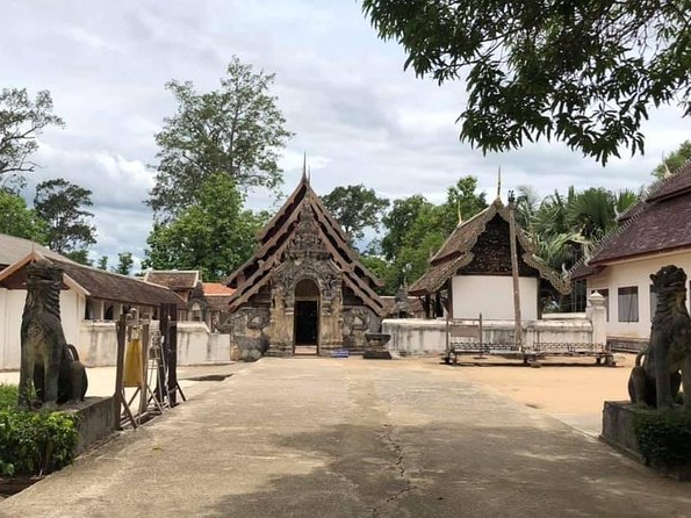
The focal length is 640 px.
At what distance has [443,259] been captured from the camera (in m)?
29.7

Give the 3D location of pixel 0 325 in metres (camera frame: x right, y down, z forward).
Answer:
(-11.14, 2.16, 20.62)

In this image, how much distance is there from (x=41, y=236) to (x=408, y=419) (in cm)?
3993

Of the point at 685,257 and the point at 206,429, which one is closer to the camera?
the point at 206,429

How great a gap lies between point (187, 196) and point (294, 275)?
21387 mm

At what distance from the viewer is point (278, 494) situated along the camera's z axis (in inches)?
212

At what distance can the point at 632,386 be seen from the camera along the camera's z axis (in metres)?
7.44

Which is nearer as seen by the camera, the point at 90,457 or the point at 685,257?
the point at 90,457

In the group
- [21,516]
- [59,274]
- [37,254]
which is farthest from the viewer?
[37,254]

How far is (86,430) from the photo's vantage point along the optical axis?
7107 mm

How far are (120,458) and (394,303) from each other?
29.7 m

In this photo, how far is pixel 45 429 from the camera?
20.3 ft

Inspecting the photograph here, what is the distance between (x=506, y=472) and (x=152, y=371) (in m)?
7.60

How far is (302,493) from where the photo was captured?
5.42m

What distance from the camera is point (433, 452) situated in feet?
23.7

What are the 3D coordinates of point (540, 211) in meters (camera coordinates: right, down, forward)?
(11.69, -2.82, 38.54)

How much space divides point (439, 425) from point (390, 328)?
15.9 m

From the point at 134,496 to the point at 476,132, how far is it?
4.44 metres

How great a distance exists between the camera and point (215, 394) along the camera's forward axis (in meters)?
12.2

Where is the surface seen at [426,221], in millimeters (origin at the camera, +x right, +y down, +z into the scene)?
(6219, -2888, 49121)

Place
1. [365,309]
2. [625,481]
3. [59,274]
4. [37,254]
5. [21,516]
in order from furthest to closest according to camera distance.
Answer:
[365,309], [37,254], [59,274], [625,481], [21,516]

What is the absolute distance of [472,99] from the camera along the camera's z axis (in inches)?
243

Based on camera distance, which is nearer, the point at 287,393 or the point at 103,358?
the point at 287,393
